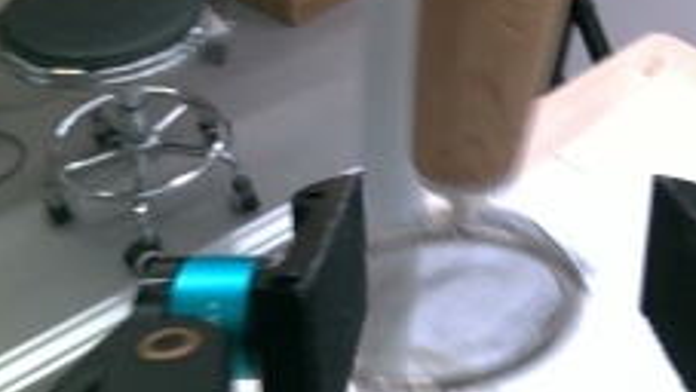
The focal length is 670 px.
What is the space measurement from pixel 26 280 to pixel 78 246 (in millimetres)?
107

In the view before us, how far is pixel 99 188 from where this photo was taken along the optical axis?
4.718ft

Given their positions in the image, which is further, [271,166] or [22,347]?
[271,166]

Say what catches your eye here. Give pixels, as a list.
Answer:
- sieve (470, 316)

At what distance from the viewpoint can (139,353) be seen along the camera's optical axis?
7.1 centimetres

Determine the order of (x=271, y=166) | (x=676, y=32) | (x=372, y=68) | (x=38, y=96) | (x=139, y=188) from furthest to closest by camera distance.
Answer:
(x=676, y=32), (x=38, y=96), (x=271, y=166), (x=139, y=188), (x=372, y=68)

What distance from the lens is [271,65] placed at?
5.957ft

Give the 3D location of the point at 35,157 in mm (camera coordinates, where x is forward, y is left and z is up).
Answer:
(1585, 682, 85)

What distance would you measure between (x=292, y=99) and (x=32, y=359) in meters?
0.83

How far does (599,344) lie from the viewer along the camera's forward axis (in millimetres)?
430

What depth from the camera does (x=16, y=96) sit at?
5.712ft

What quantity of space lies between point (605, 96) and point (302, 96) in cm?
115.4

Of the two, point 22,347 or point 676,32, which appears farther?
point 676,32

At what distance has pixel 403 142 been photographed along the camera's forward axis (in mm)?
177

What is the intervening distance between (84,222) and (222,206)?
27.4 cm

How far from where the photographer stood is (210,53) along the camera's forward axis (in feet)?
5.93

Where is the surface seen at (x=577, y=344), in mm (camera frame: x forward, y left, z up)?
(431, -155, -100)

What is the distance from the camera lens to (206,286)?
8.5cm
